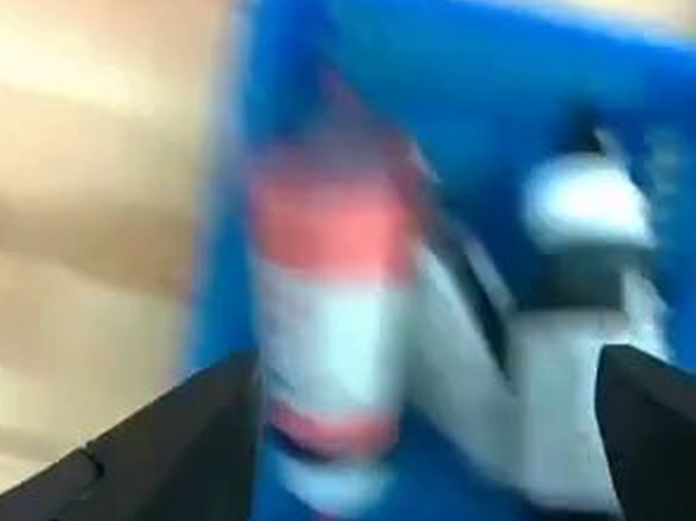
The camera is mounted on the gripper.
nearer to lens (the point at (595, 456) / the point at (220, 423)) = The point at (220, 423)
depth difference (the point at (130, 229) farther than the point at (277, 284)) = 47 mm
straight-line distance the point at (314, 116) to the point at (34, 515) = 114 mm
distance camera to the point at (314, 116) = 164 mm
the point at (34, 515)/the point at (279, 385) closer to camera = The point at (34, 515)
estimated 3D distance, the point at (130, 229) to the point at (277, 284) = 65 mm
